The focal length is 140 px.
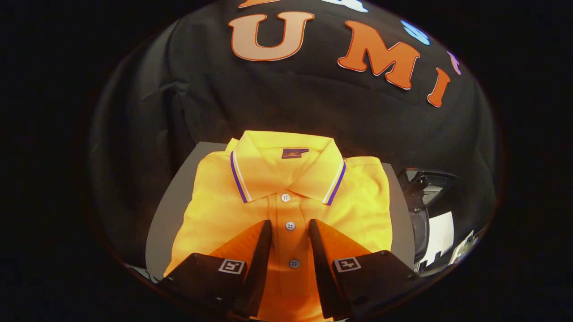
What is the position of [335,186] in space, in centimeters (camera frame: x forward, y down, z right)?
(16.5, 3.1, 5.3)

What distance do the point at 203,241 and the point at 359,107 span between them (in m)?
0.735

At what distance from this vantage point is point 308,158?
195 millimetres

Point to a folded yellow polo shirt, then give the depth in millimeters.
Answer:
(286,201), 156 millimeters

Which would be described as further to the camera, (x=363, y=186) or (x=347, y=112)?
(x=347, y=112)

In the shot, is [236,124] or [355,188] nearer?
[355,188]

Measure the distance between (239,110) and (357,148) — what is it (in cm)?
69.0

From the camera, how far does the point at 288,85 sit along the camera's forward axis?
20.39 inches

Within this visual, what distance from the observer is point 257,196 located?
15.9cm

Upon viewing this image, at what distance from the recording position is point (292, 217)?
14.3 centimetres

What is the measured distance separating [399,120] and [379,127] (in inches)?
5.64

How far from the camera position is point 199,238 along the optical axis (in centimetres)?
11.3

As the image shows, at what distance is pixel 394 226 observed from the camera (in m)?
0.164

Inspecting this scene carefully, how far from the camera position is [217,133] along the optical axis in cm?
73.0

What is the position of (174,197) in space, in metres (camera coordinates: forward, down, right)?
(0.188, 0.069, -0.209)

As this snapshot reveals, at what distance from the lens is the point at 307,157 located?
19.7 cm

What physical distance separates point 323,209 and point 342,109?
0.596m

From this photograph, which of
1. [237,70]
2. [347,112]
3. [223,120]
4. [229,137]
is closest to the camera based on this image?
[237,70]
